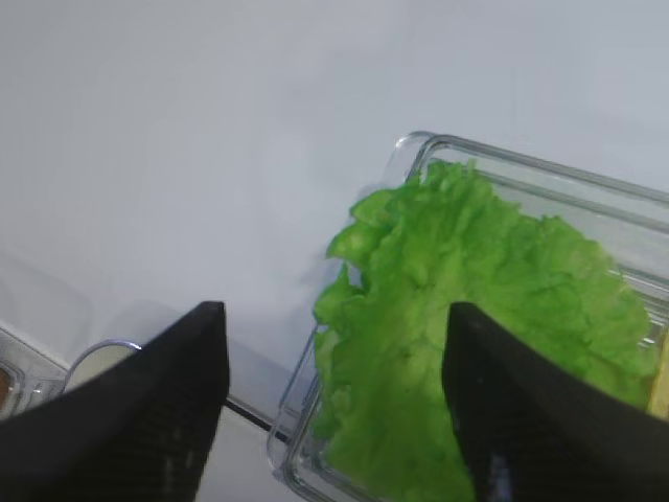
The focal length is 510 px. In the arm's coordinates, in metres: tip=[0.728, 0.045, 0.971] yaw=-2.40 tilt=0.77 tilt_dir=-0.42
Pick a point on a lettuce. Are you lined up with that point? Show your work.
Lettuce: pixel (431, 243)
Going straight down, the gripper lands at: (387, 355)
Gap right in the picture ≈ 0.015 m
Gap up in the picture ≈ 0.037 m
Picture right, in the arm's axes = (cos(yaw), sin(yaw)) = (cos(-2.40), sin(-2.40)) = (-0.737, -0.675)
Picture up, in the arm's axes = (-sin(yaw), cos(yaw)) = (0.675, -0.737)
Move = gap right × picture right + gap up × picture up = 0.015 × (-0.737, -0.675) + 0.037 × (0.675, -0.737) = (0.014, -0.037) m
New position = tip + move = (0.728, 0.045) + (0.014, -0.037) = (0.742, 0.008) m
Length of the move = √(0.014² + (-0.037)²) = 0.040 m
Lined up (within 0.02 m)? 0.040 ≥ 0.02, so no
